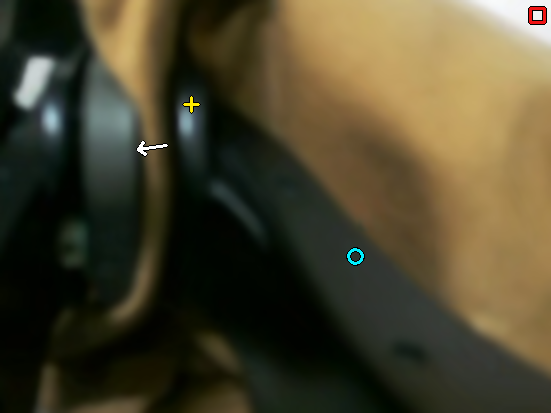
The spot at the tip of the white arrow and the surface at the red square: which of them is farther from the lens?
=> The surface at the red square.
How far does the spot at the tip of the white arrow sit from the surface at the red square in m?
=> 0.110m.
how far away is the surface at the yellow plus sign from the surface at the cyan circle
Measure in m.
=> 0.035m.
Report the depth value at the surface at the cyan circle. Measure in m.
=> 0.074m.
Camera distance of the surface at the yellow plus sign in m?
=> 0.093m.
